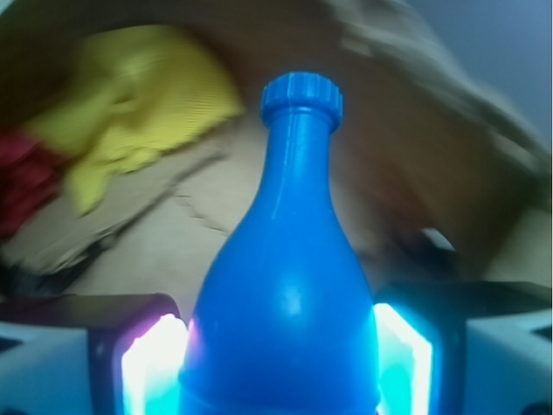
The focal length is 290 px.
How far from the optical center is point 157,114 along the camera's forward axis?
0.185 m

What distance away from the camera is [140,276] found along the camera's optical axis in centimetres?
16.9

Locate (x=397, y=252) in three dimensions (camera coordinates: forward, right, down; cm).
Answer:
(19.5, 9.4, 2.9)

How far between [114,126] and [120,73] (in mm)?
33

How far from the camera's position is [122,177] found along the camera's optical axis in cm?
18.5

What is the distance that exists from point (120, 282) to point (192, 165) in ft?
0.291

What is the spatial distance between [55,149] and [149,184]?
58mm

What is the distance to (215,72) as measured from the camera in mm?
197

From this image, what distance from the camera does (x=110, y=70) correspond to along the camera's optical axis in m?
0.166

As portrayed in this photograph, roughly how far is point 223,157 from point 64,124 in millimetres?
101

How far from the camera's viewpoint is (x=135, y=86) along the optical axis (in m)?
0.171

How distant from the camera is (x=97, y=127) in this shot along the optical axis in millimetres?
172

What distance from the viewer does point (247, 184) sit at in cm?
20.4

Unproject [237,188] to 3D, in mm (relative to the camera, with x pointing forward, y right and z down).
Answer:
(202, -18, -16)

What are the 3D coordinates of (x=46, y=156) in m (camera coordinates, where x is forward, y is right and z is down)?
(0.157, -0.126, -0.032)

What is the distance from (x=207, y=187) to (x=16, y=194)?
113mm

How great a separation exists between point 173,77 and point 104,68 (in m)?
0.041

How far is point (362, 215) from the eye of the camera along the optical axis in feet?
0.659
